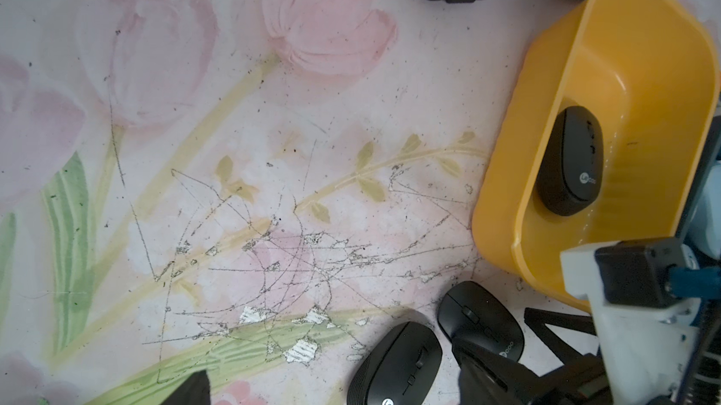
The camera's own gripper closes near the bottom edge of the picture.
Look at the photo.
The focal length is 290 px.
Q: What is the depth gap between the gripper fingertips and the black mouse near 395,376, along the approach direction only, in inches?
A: 3.8 in in the pointing direction.
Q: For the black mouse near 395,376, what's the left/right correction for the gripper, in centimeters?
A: 4.7 cm right, more or less.
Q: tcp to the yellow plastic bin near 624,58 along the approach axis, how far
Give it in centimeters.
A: I'd say 25.9 cm.
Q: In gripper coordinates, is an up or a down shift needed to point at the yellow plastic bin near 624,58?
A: You'd move up.
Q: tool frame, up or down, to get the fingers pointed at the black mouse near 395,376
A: It's down.
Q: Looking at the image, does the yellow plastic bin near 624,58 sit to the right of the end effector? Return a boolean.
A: True
